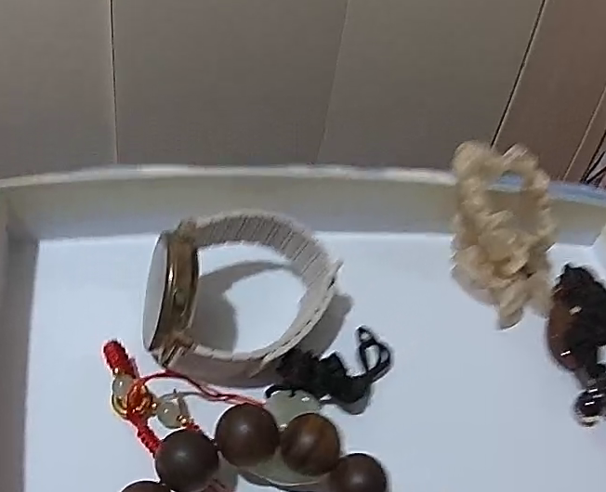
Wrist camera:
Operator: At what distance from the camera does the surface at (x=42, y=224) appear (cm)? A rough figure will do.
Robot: 23 cm
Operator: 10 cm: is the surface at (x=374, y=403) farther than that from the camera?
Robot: yes
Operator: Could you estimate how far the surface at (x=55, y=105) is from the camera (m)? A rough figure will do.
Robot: 0.91 m
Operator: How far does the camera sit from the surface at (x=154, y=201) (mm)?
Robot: 236 mm
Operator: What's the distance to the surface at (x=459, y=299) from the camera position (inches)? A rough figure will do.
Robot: 10 in
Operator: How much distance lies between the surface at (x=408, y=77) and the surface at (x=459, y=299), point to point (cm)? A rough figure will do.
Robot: 92 cm
